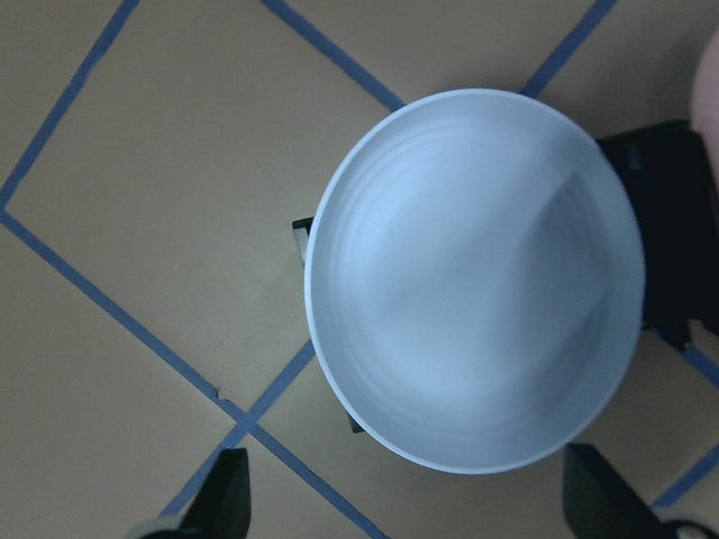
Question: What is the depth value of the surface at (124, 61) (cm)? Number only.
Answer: 34.2

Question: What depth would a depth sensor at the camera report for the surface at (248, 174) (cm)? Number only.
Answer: 34.4

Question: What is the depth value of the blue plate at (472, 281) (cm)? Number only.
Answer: 30.6

